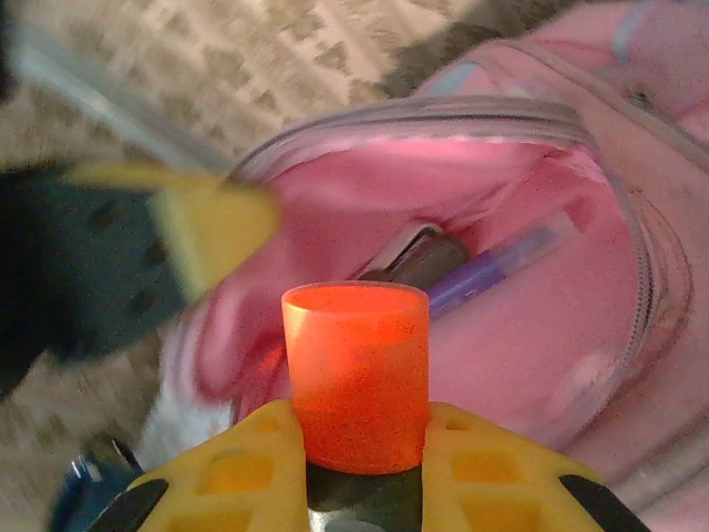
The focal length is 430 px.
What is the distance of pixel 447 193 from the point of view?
0.689ft

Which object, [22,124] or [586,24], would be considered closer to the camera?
[586,24]

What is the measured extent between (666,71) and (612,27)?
53mm

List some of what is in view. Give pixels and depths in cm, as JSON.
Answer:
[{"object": "pen", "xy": [504, 261], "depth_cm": 20.8}, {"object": "marker", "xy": [479, 277], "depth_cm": 21.1}]

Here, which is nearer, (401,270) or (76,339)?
(76,339)

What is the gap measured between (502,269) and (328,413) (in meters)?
0.158

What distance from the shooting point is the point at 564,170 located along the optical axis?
0.684 ft

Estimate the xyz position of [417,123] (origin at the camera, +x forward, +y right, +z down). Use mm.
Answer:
(128, 18, -42)

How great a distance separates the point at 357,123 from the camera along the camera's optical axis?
129 millimetres

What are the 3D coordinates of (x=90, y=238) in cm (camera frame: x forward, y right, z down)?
(12.5, -7.8, -0.8)

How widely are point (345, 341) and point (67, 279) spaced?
0.345 ft

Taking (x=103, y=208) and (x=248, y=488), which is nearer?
(x=248, y=488)

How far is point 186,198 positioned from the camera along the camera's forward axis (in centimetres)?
12.6

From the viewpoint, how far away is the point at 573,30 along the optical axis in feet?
1.027

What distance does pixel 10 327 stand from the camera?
4.92 inches

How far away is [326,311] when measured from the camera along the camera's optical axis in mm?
69

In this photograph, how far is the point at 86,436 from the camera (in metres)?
0.612

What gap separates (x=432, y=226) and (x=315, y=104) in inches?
15.93
